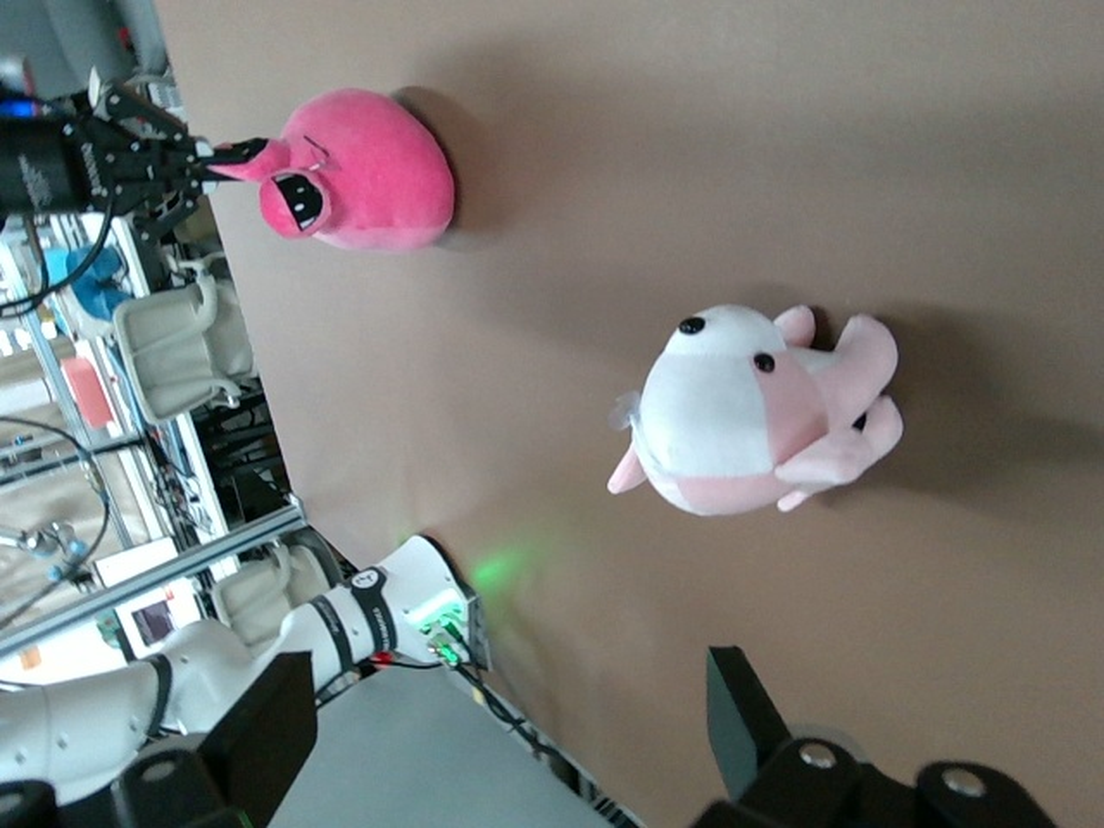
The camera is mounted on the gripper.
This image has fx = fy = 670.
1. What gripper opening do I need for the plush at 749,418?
approx. 104 mm
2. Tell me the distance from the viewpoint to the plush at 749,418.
approx. 336 mm
